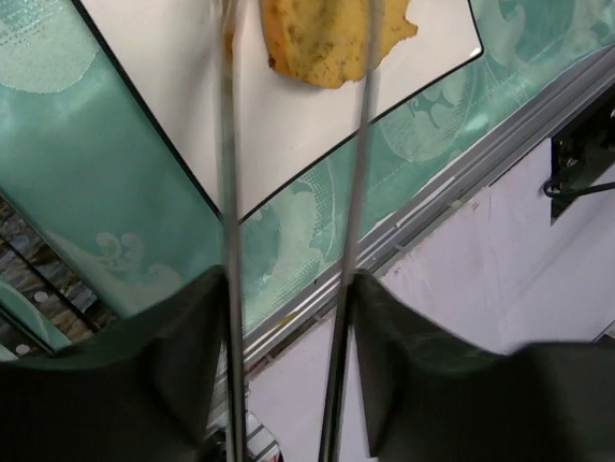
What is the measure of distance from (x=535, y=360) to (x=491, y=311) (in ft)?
1.637

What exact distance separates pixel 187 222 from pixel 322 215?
0.314ft

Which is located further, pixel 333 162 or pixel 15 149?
pixel 333 162

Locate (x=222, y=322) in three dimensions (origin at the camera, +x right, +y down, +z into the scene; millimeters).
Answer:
(-28, 30, 137)

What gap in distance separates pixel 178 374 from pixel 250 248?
0.183m

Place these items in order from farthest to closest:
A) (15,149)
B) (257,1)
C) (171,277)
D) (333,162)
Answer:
(333,162) → (171,277) → (257,1) → (15,149)

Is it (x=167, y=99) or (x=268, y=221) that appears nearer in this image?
(x=167, y=99)

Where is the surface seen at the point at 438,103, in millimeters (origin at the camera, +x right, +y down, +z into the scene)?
(98, -95, 316)

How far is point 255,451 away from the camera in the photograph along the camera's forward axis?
1.177ft

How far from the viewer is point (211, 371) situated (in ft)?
0.410

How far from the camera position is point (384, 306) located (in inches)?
4.07

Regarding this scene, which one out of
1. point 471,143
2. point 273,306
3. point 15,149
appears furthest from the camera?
point 471,143

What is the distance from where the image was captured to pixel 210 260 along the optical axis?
0.867ft

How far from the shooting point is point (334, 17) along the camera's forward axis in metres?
0.214

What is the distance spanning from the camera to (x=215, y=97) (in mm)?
215

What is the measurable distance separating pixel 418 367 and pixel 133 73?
0.186 metres

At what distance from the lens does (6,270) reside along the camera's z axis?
20.0 cm

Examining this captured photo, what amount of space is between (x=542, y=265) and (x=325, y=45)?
1.416 ft

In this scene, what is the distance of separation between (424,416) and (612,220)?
0.660 meters

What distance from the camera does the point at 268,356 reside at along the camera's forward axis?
1.075ft

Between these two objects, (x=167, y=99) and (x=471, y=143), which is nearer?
(x=167, y=99)

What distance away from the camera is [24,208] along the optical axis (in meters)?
0.200

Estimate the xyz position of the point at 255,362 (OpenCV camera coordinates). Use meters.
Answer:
(-0.040, 0.101, 0.322)
